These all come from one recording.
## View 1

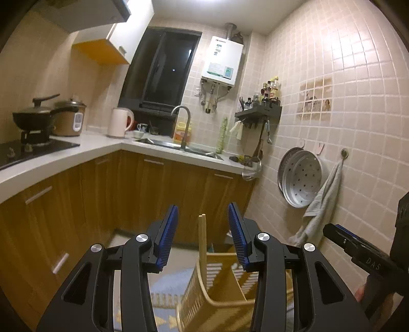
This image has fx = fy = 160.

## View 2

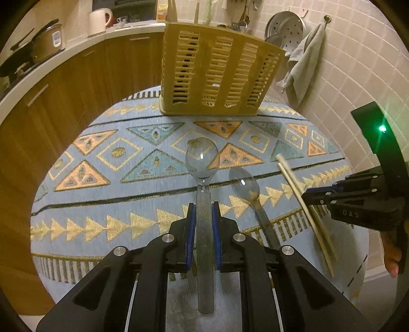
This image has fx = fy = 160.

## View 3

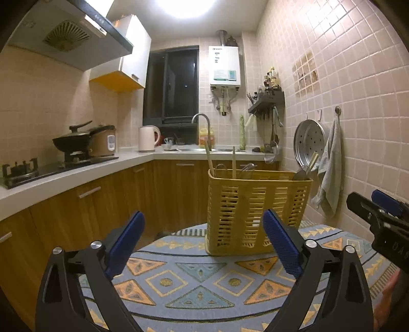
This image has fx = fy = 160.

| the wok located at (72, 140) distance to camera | 630mm |
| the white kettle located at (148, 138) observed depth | 1353mm |
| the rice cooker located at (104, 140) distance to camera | 1040mm |
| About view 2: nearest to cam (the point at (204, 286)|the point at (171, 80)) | the point at (204, 286) |
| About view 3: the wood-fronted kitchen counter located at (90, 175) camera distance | 528mm |
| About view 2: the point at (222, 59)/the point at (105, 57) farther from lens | the point at (105, 57) |
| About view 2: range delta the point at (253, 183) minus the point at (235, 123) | -66mm |
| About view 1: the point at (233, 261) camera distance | 182mm |
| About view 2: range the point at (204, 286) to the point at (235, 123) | 244mm |
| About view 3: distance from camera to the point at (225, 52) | 1460mm |
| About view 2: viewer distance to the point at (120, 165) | 173mm |
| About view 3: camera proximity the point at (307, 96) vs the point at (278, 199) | the point at (278, 199) |
